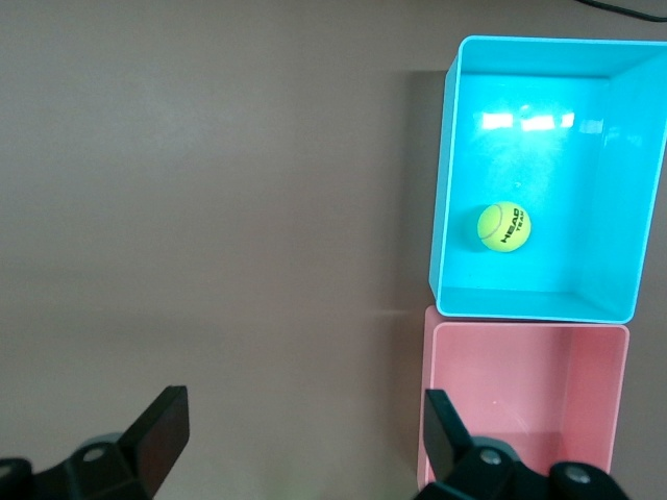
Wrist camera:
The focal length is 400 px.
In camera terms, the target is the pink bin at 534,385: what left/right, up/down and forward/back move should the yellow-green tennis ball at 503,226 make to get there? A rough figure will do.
9 centimetres to the right, then 24 centimetres down, then 10 centimetres forward

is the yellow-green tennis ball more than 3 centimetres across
yep

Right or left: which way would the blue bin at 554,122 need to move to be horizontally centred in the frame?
left

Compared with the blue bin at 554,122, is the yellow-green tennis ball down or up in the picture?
down

